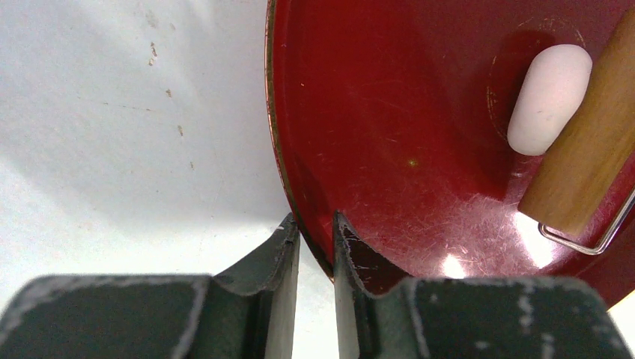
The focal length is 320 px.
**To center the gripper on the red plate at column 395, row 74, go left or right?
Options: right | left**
right

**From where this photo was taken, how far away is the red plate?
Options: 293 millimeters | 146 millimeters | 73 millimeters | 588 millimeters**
146 millimeters

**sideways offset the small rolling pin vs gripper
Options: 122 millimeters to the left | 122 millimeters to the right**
122 millimeters to the right

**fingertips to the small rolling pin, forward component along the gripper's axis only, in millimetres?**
19 millimeters.

